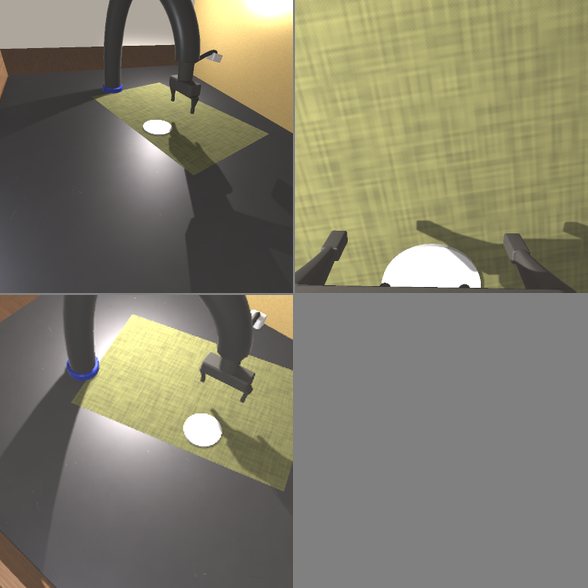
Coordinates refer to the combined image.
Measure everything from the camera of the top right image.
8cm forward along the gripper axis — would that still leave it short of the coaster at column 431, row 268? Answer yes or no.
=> No.
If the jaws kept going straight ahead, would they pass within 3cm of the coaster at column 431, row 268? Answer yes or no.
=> No.
